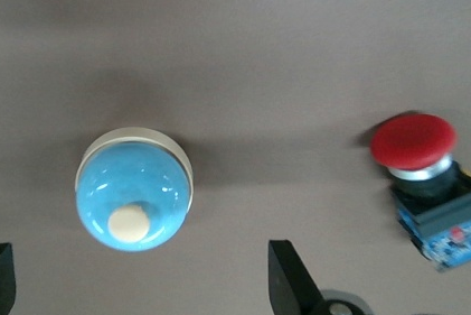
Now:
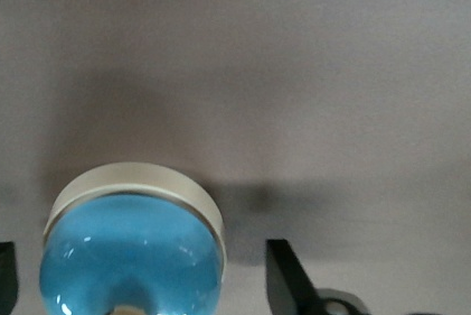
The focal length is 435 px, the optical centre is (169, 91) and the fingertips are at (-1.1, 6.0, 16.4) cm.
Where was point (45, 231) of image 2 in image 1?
[78, 170]
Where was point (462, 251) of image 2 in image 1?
[344, 184]
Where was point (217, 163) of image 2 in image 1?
[186, 126]
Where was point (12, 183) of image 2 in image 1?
[58, 142]
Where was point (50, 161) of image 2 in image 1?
[82, 128]
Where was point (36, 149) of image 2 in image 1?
[74, 119]
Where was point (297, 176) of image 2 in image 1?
[235, 134]
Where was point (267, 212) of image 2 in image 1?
[218, 159]
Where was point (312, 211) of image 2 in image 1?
[246, 157]
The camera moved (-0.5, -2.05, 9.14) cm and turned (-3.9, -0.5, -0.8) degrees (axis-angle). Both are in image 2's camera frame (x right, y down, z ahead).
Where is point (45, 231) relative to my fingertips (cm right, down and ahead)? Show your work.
Match in image 1: (78, 170)
Lens distortion: small
With the camera's turn undone = (78, 170) rotated by (3.9, 0.5, 0.8) degrees = (82, 138)
Shift in y = 138 - 231 = -93 px
Pixels from centre = 138 - 91 = 47 px
Depth = (focal length * move down - pixels from centre * move ahead) / shift = (435 * (-2.05) - 47 * 9.14) / (-93) = (-891.75 - 429.58) / (-93) = -1321.33 / (-93) = 14.2 cm
Right of the camera = (x - centre x) * depth / focal length = (45 - 169) * 14.2 / 435 = -4.0 cm
Down from the camera = (y - centre y) * depth / focal length = (231 - 91) * 14.2 / 435 = 4.6 cm
From the fingertips = (right, down, depth) - fingertips = (-4.0, 4.6, 14.2) - (-1.1, 6.0, 16.4) = (-2.9, -1.4, -2.2) cm
Between the fingers? maybe
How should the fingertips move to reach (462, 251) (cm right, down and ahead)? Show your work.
Match in image 1: (344, 184)
Lens distortion: small
With the camera's turn undone = (344, 184) rotated by (3.9, 0.5, 0.8) degrees = (345, 156)
Shift in x = 345 - 462 = -117 px
Pixels from centre = 345 - 169 = 176 px
Depth = (focal length * move right - pixels from centre * move ahead) / shift = (435 * (-0.5) - 176 * 9.14) / (-117) = (-217.5 - 1608.64) / (-117) = -1826.14 / (-117) = 15.6 cm
Right of the camera ≈ 10.7 cm
Down from the camera ≈ 5.8 cm
From the fingertips = (right, down, depth) - fingertips = (10.7, 5.8, 15.6) - (-1.1, 6.0, 16.4) = (11.8, -0.2, -0.8) cm
Between the fingers? no
